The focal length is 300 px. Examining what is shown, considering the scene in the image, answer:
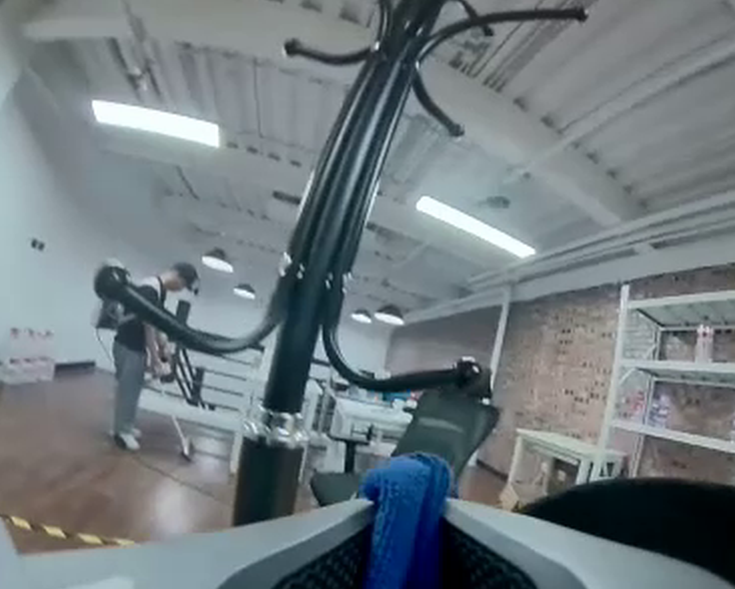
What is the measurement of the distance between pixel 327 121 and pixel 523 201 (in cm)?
205.9

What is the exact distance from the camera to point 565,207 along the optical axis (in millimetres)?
2631

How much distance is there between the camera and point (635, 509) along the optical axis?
6.6cm

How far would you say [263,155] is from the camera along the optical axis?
3.57m

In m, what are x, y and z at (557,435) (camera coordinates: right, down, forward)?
(1.954, 1.414, 2.504)

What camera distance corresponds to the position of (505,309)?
13.573ft

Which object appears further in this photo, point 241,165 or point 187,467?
point 241,165

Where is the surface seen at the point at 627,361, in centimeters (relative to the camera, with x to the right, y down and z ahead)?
(182.1, 40.8, 162.5)

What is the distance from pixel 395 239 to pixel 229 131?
2516mm

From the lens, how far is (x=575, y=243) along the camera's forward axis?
105.02 inches

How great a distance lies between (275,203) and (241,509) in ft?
14.39

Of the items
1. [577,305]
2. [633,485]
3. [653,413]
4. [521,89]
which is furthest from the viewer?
[577,305]

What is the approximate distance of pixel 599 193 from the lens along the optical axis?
2.05m

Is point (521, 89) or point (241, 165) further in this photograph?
point (241, 165)

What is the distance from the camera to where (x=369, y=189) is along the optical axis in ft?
0.86

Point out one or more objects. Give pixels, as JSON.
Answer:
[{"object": "cloth", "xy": [403, 575]}]

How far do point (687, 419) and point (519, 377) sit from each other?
217.9cm

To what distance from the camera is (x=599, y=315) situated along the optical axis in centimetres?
261.7
